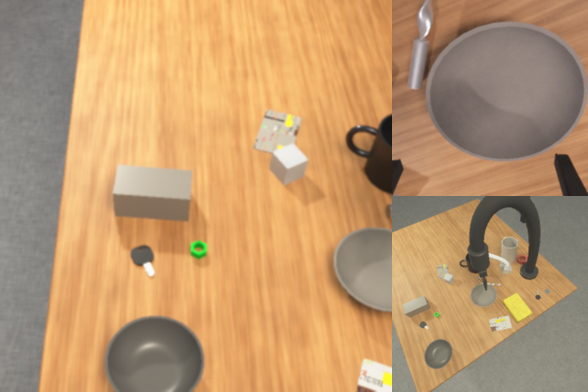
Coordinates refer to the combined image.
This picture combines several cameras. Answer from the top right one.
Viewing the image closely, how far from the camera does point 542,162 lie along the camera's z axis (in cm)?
23.5

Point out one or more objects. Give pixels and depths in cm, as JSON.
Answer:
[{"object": "bowl", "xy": [506, 91], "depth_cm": 18.7}]

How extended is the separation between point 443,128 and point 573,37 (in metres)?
0.125

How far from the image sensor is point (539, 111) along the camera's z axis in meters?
0.194

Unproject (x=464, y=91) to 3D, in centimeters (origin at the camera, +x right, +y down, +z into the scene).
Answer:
(-2.1, -0.6, 18.5)

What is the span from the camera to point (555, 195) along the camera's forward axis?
10.32 inches

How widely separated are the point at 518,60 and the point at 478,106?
54 mm

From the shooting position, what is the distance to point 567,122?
179 millimetres

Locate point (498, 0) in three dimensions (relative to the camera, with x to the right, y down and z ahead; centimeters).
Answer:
(0.6, -7.0, 15.3)

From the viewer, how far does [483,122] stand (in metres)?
0.200

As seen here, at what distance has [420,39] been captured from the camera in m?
0.158

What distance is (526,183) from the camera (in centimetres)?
25.2

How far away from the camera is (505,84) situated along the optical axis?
18.4cm
